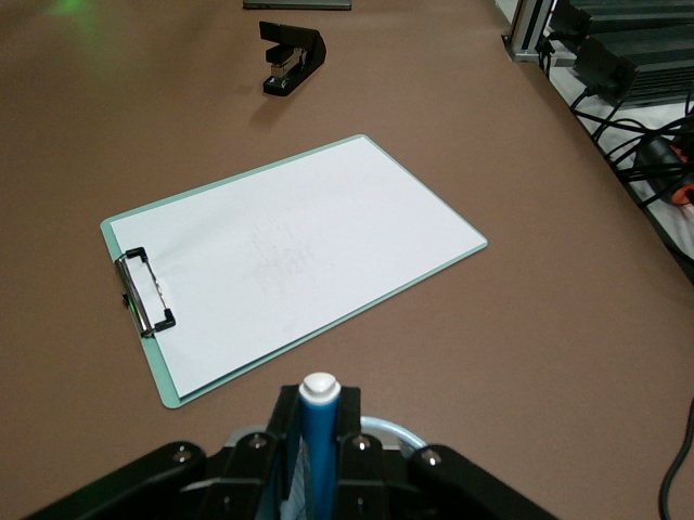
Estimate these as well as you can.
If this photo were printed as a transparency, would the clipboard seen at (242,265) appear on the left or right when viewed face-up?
left
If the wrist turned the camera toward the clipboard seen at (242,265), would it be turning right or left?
left
